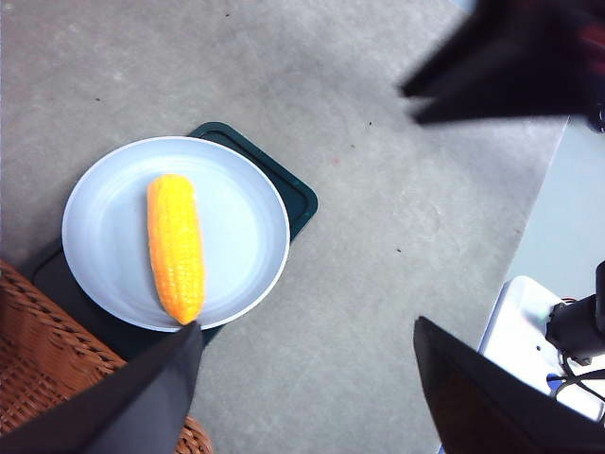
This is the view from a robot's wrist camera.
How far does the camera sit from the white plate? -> About 45.5 cm from the camera.
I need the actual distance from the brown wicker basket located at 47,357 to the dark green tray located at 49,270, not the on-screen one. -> 8.9 cm or so.
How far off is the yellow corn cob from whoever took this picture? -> Around 39.3 cm.
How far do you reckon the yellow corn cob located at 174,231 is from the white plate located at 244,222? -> Best guess: 8.3 cm.
